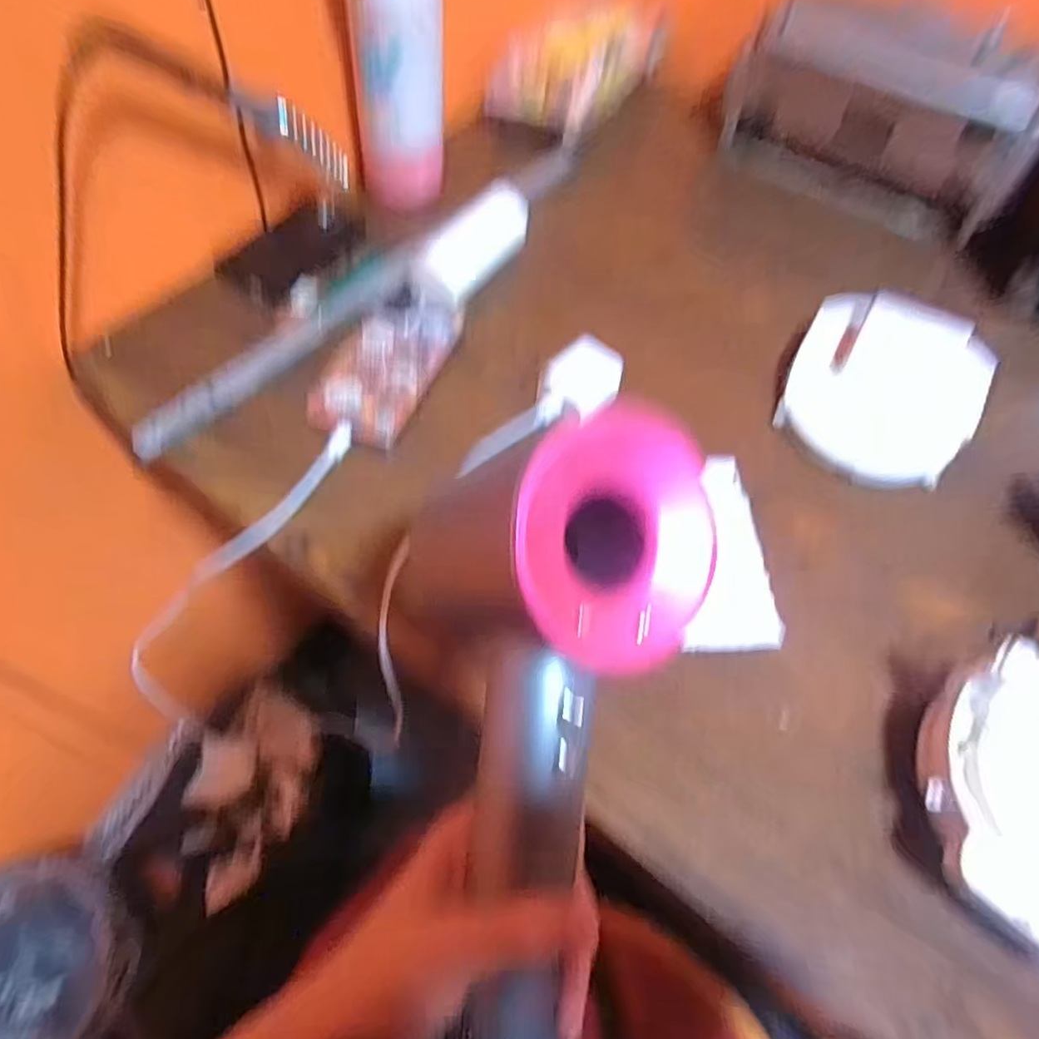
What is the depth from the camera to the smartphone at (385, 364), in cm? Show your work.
Edges: (443, 304), (355, 443)
True size parallel to the image plane ≈ 12.3 cm
Apparent size = sqrt((443 - 355)^2 + (443 - 304)^2) = 165 px
Focal length ≈ 600 px
Distance = focal length * true size / apparent size = 600 * 12.3 / 165 = 44.7 cm
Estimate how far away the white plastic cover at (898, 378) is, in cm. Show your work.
Edges: (793, 354), (978, 428)
True size parallel to the image plane ≈ 14.2 cm
Apparent size = sqrt((978 - 793)^2 + (428 - 354)^2) = 199 px
Distance = focal length * true size / apparent size = 600 * 14.2 / 199 = 42.8 cm
